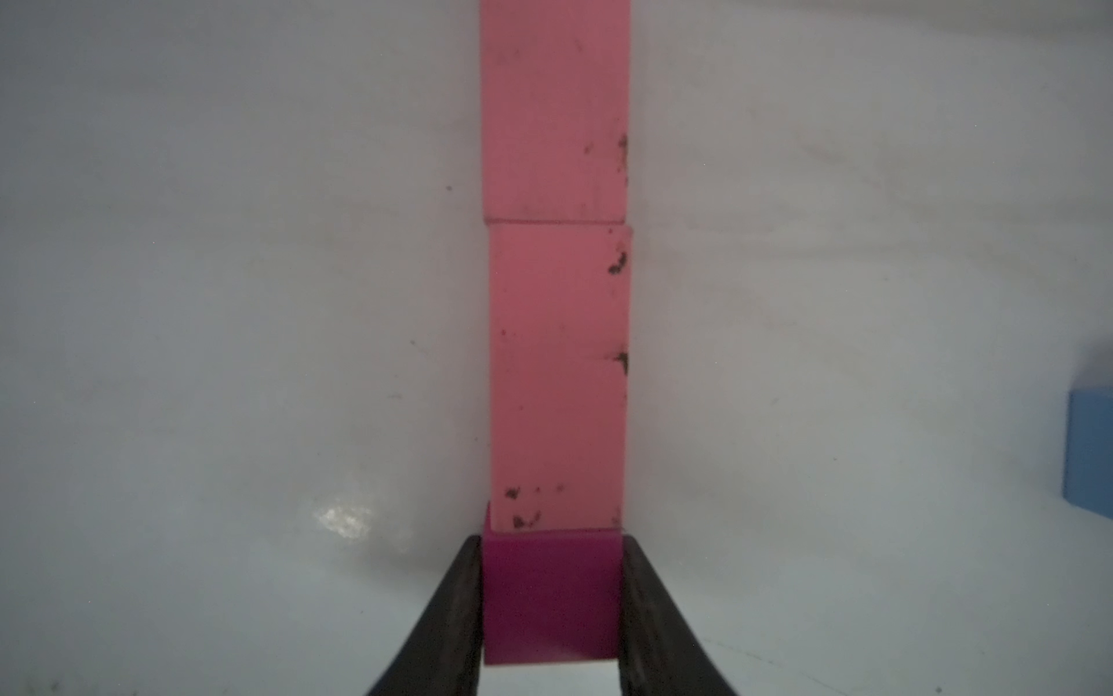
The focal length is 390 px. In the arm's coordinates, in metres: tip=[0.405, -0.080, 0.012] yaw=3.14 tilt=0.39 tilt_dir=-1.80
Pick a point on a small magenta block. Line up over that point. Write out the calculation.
Small magenta block: pixel (550, 593)
Going straight down, the gripper lands at: (552, 560)
Error right in the image ~ -0.001 m
Error up in the image ~ 0.002 m
Image right, in the arm's axes = (cos(yaw), sin(yaw)) = (cos(3.14), sin(3.14)) = (-1.000, 0.002)
Image up, in the arm's axes = (-sin(yaw), cos(yaw)) = (-0.002, -1.000)
Move = error right * image right + error up * image up = -0.001 * (-1.000, 0.002) + 0.002 * (-0.002, -1.000) = (0.001, -0.002) m
Goal = tip + move = (0.405, -0.080) + (0.001, -0.002) = (0.406, -0.082) m
Length of the move = sqrt(0.001**2 + (-0.002)**2) = 0.002 m
Lined up to begin with (within 0.02 m)? 0.002 < 0.02, so yes
